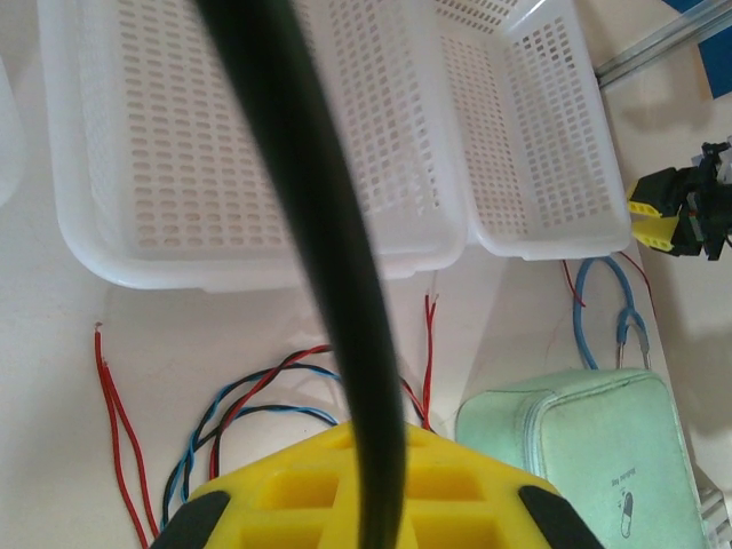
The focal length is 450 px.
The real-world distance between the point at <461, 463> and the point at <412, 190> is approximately 0.317m.
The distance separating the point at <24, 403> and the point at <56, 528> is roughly 0.075m.
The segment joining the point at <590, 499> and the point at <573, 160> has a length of 0.367m.
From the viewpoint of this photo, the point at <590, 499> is 0.386m away.
